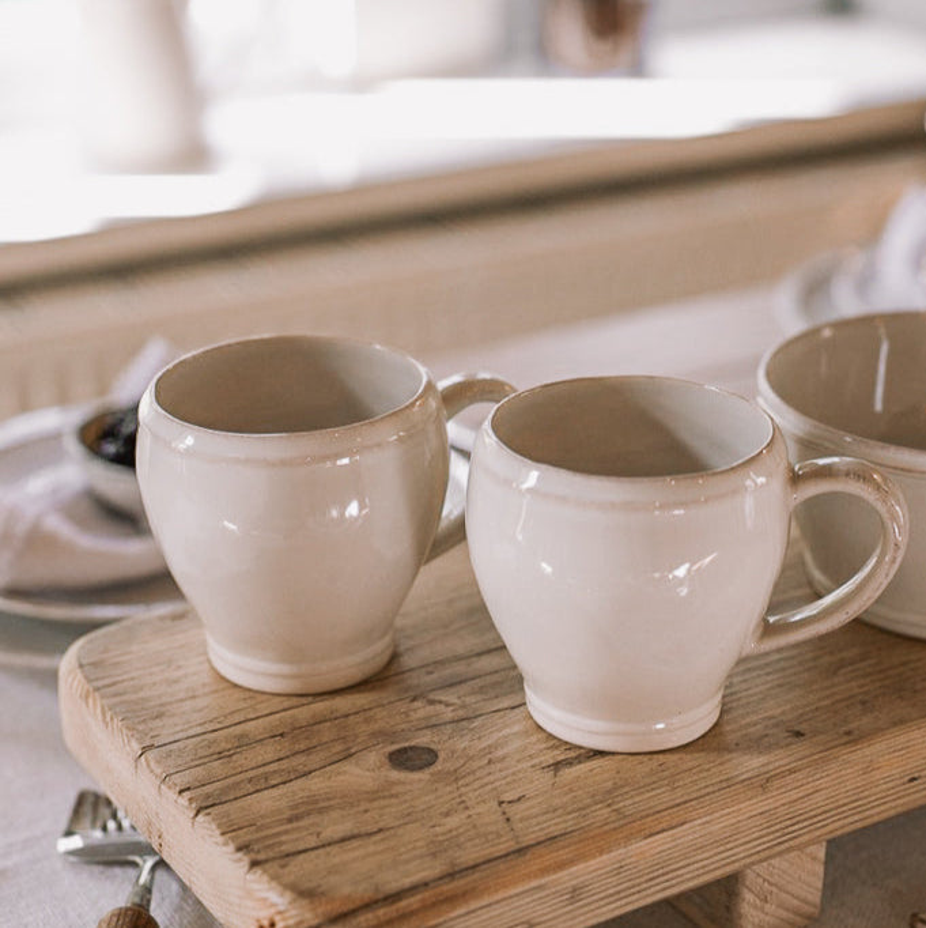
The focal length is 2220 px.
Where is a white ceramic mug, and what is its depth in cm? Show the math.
Pixel: (646, 549)
Endpoints: (479, 573), (903, 512)
Span in the image = √((903 − 479)² + (573 − 512)²) = 428 px
Physical span ≈ 12.2 cm
Depth = focal length × physical span ÷ span in the image = 2220 × 12.2 ÷ 428 = 63.3 cm
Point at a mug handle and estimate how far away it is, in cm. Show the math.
Pixel: (865, 574)
Endpoints: (805, 640), (875, 468)
Span in the image = √((875 − 805)² + (640 − 468)²) = 186 px
Physical span ≈ 5.4 cm
Depth = focal length × physical span ÷ span in the image = 2220 × 5.4 ÷ 186 = 64.5 cm
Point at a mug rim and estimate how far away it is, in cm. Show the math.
Pixel: (291, 438)
Endpoints: (139, 417), (435, 395)
Span in the image = √((435 − 139)² + (417 − 395)²) = 297 px
Physical span ≈ 8.6 cm
Depth = focal length × physical span ÷ span in the image = 2220 × 8.6 ÷ 297 = 64.3 cm
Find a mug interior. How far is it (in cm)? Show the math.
Pixel: (632, 426)
Endpoints: (491, 423), (771, 432)
Span in the image = √((771 − 491)² + (432 − 423)²) = 280 px
Physical span ≈ 8.5 cm
Depth = focal length × physical span ÷ span in the image = 2220 × 8.5 ÷ 280 = 67.4 cm
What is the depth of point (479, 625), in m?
0.732
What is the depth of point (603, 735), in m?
0.654
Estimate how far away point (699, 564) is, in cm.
61.3
